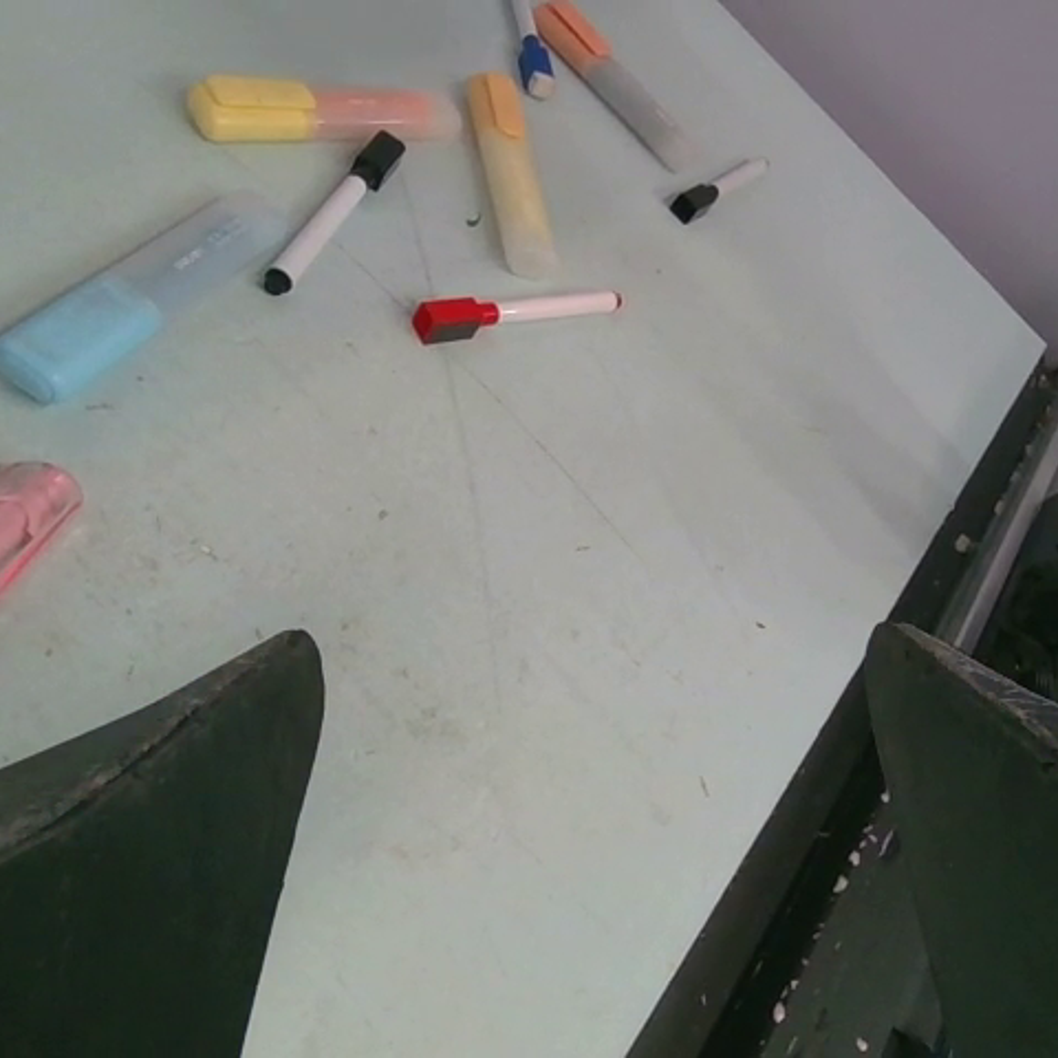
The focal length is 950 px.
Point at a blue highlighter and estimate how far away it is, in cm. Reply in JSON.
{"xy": [78, 336], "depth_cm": 27.0}
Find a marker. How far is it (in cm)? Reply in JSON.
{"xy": [371, 166], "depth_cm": 37.9}
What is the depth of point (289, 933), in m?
0.24
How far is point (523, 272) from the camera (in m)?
0.41
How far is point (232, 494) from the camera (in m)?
0.29
